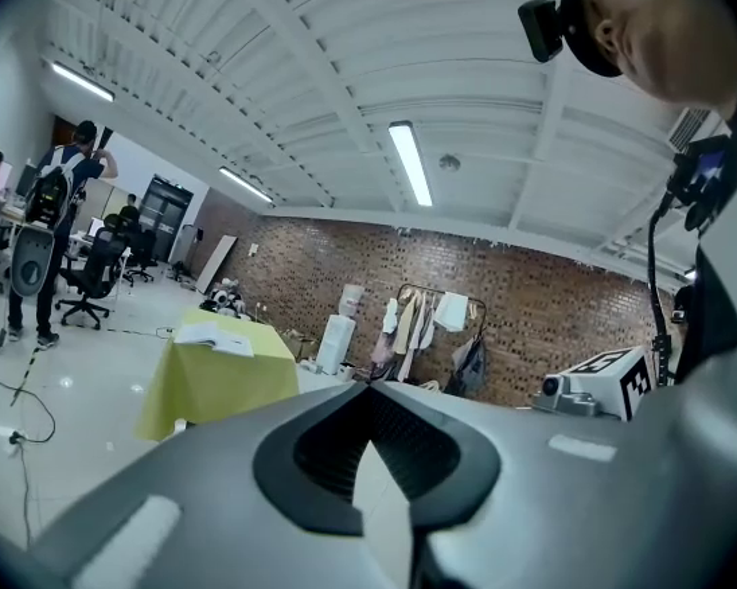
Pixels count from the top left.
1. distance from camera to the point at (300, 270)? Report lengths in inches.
roughly 147.1 in
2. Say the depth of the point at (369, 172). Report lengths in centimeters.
roughly 267.1 cm
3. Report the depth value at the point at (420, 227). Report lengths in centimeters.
roughly 295.9 cm
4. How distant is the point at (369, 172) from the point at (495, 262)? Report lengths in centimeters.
roughly 217.3 cm
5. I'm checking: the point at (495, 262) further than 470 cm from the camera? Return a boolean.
false
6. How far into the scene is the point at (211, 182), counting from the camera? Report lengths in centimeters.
roughly 330.9 cm
